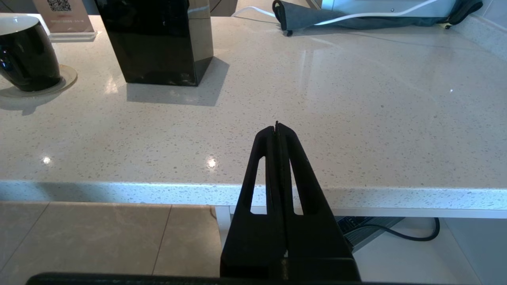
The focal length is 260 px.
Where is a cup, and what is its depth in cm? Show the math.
Location: (27, 55)
Edges: (31, 16), (31, 91)
Size in the image = 91 − 16 = 75 px
True size ≈ 11.9 cm
Distance from the camera = focal length × true size / size in the image = 260 × 11.9 / 75 = 41.3 cm
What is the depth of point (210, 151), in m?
0.34
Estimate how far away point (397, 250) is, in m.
1.11
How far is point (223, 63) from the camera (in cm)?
51.7
